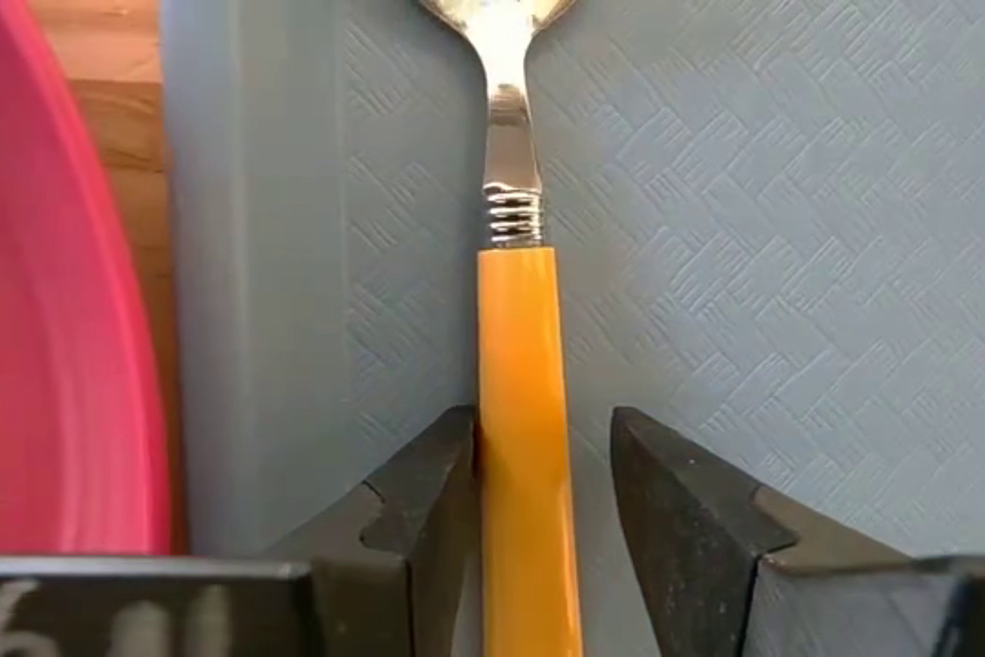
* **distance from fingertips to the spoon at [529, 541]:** 20 millimeters
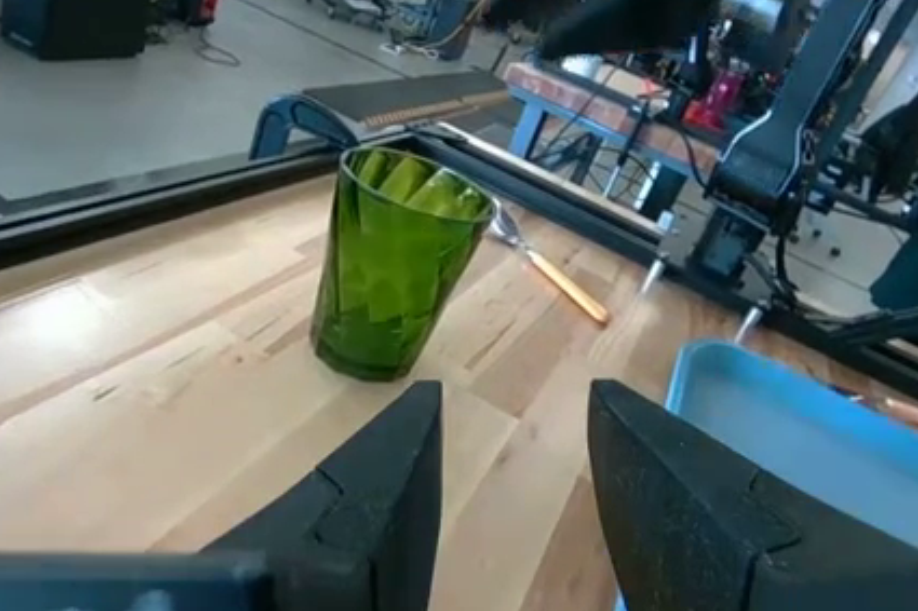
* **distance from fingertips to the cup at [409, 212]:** 253 millimeters
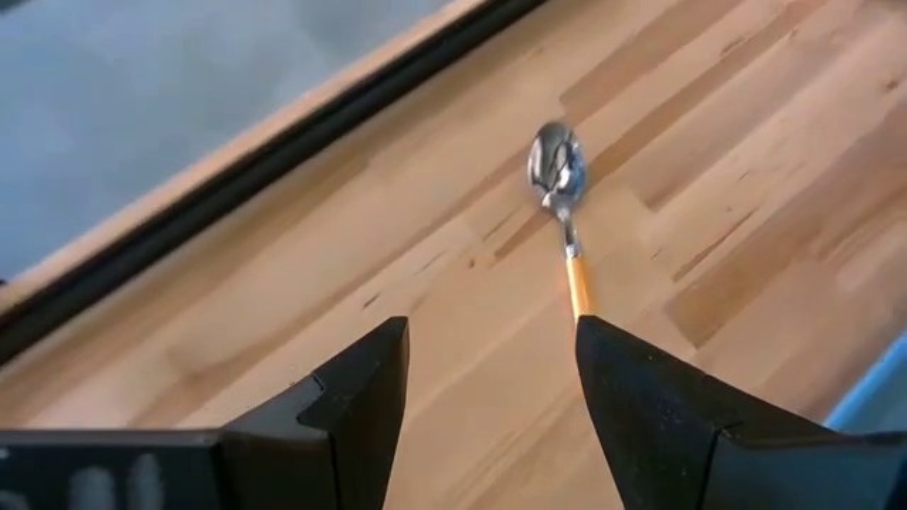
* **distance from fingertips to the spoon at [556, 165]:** 245 millimeters
